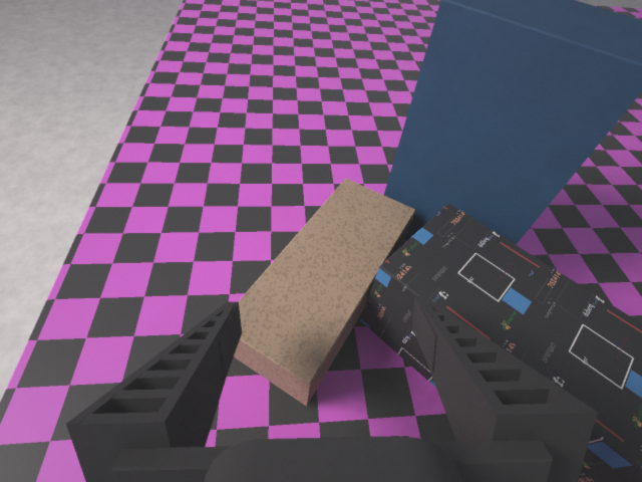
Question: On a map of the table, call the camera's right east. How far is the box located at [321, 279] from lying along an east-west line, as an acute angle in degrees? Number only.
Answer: 59

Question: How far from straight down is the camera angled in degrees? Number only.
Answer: 39

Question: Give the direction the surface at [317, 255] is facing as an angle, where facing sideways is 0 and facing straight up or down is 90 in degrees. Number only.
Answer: 90

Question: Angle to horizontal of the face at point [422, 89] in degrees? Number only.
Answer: 90

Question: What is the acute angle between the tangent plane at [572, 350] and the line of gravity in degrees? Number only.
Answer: 90

